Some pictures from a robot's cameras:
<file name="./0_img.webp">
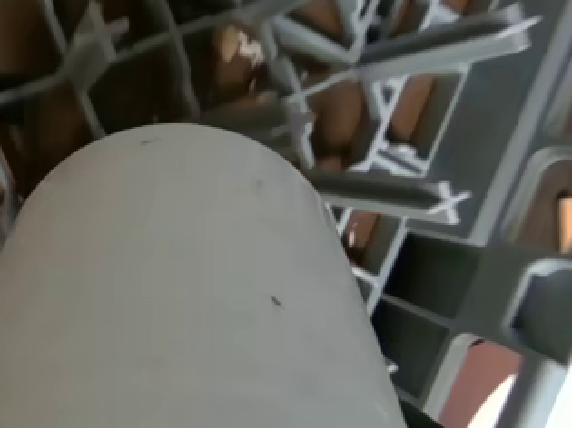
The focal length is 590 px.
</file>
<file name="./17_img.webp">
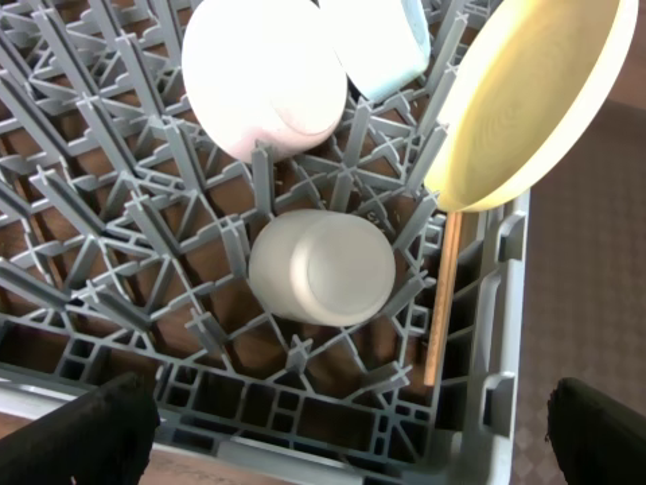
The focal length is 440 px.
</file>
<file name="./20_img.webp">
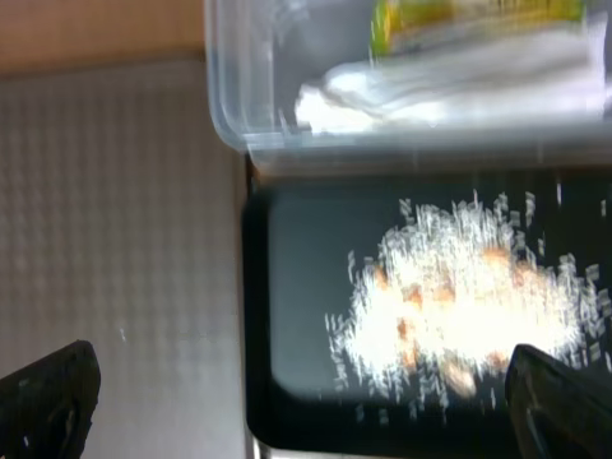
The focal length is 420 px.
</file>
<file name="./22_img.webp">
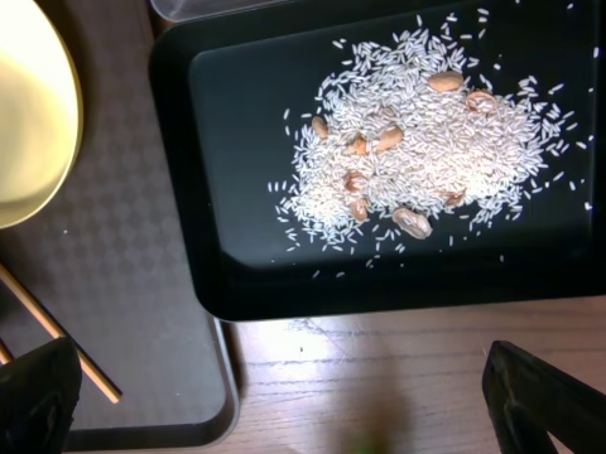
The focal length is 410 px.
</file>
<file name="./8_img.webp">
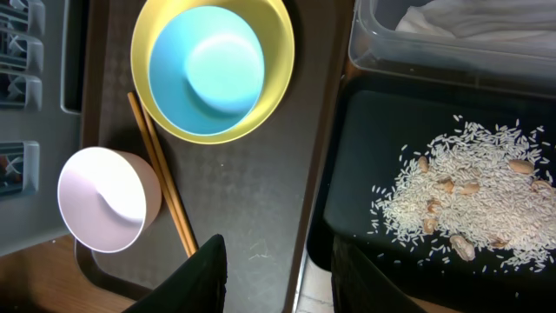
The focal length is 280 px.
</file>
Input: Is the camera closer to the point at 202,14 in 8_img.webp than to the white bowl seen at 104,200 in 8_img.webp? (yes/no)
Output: yes
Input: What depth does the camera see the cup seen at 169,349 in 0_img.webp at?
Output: around 5.8 centimetres
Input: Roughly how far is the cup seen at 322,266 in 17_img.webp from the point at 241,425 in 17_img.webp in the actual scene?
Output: around 12.7 centimetres
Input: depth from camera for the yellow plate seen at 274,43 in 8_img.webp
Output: around 28.9 centimetres
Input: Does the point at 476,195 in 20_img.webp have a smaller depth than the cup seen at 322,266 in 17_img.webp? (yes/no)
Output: no
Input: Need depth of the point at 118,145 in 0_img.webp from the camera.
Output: around 8.6 centimetres
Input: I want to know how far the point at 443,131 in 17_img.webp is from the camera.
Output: around 27.8 centimetres
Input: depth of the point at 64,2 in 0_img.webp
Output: around 20.5 centimetres
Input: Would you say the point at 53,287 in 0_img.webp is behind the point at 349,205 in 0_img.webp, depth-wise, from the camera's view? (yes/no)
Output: no
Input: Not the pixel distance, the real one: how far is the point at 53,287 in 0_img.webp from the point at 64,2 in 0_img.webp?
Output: around 17.3 centimetres
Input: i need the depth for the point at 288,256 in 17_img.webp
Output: around 22.2 centimetres
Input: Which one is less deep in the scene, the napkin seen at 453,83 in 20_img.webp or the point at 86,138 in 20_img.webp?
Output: the napkin seen at 453,83 in 20_img.webp
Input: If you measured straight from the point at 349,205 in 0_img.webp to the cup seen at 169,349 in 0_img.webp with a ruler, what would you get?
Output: around 16.9 centimetres
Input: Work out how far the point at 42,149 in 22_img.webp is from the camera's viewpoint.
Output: around 28.8 centimetres
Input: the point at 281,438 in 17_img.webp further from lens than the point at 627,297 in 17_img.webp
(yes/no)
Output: no
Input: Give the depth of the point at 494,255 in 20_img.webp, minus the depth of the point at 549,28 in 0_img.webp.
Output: 4.6 centimetres
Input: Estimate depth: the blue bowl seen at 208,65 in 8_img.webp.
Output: around 30.9 centimetres
